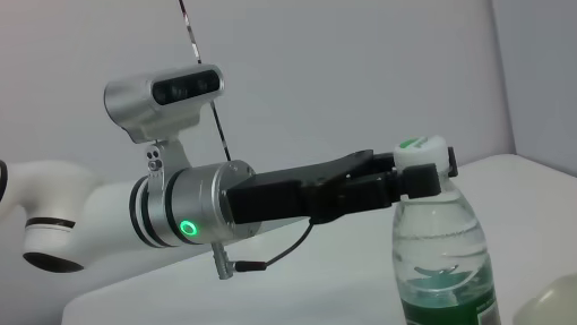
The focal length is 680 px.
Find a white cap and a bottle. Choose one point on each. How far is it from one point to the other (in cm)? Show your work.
White cap: at (416, 151), depth ≈ 39.9 cm
Bottle: at (442, 264), depth ≈ 41.2 cm
Gap in the image plane ≈ 6.9 cm
Depth gap = 41.2 - 39.9 = 1.3 cm
Total distance = √(gap in the image plane² + depth gap²) = √(6.9² + 1.3²) = 7.0 cm
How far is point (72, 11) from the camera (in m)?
0.74
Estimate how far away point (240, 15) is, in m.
0.79
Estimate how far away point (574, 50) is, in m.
0.72
